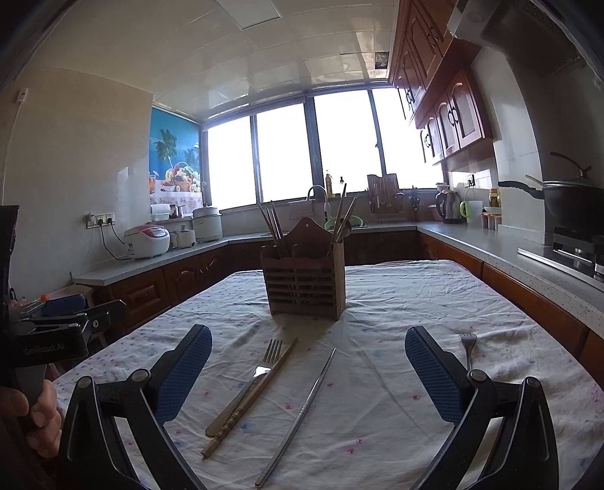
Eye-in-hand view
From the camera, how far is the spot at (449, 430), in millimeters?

About 135 millimeters.

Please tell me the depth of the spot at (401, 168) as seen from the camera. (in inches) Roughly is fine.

About 80 inches.

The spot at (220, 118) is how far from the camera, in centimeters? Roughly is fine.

About 231 centimeters.

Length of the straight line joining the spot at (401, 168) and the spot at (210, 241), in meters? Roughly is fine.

About 1.92 meters.

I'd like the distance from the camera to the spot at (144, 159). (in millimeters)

About 1474 millimeters.

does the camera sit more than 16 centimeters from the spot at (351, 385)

Yes.

